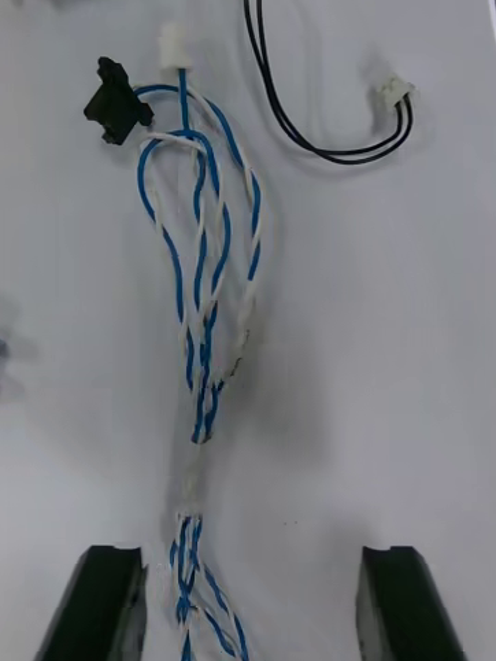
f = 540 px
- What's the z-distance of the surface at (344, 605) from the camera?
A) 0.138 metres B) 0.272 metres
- A
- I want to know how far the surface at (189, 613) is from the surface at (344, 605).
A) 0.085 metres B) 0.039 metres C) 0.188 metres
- B
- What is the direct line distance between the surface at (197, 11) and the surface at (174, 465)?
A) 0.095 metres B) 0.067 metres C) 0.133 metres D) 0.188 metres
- A
